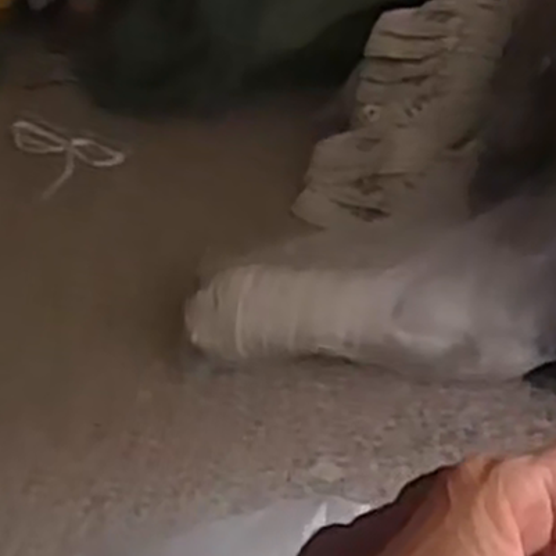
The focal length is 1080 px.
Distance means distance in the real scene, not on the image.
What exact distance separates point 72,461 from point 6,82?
45.23 inches

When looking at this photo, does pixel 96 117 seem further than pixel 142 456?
Yes

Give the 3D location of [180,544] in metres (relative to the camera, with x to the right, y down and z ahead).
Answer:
(-0.069, 0.189, 0.793)

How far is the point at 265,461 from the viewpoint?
1.215 metres

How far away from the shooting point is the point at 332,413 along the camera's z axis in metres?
1.289

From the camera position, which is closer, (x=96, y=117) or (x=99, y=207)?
(x=99, y=207)

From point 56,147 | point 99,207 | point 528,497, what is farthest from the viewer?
point 56,147

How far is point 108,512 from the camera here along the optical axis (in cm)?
113.6

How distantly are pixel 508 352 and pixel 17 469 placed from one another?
580 millimetres

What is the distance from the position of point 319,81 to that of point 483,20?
34.7 centimetres

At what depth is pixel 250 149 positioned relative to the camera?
6.036 ft

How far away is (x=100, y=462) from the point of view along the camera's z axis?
1196 millimetres

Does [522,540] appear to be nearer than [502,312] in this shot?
Yes

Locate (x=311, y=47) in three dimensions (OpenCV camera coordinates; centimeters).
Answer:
(5.9, -40.8, 189.5)

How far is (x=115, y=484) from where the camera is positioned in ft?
3.842

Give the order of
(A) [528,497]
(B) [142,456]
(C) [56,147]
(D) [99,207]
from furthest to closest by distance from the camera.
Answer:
(C) [56,147] → (D) [99,207] → (B) [142,456] → (A) [528,497]

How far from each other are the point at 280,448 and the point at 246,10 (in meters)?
0.985

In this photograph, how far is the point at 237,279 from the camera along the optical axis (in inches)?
50.53

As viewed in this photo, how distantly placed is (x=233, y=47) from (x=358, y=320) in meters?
0.811

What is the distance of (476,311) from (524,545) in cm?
96.4

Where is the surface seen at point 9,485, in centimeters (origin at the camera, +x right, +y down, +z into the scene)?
(-28.0, 21.6, 116.2)

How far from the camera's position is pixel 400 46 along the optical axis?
170.9 centimetres

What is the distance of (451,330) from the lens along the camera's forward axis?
1.303 m
